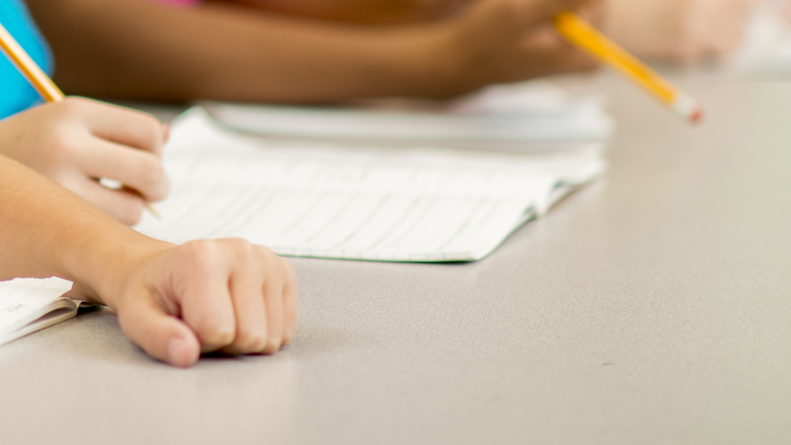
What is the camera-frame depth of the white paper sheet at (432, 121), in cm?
303.8
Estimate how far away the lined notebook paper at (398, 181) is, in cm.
277.9
